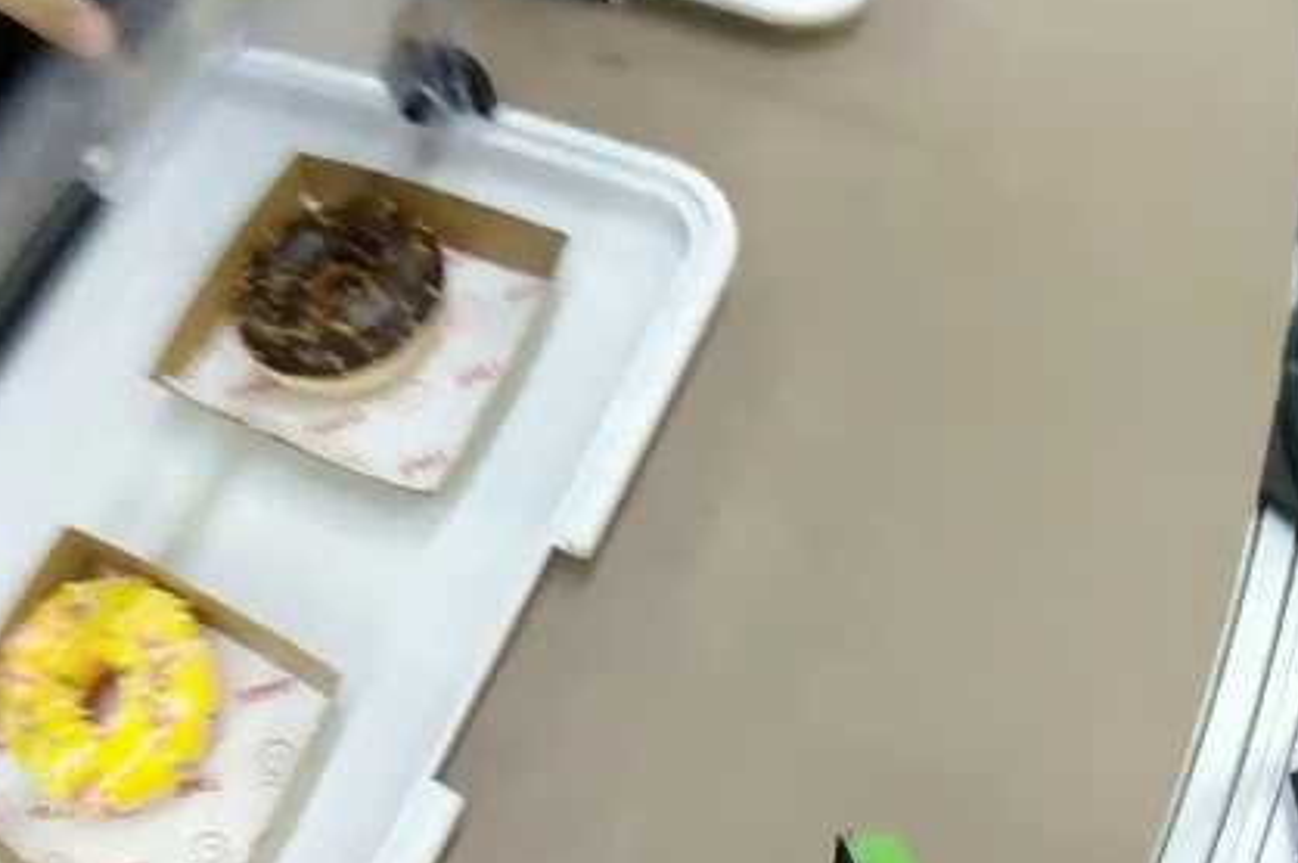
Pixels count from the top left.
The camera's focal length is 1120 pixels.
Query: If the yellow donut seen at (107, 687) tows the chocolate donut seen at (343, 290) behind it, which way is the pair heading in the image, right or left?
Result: Left.
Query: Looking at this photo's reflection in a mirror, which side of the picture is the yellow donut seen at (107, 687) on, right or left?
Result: Right.
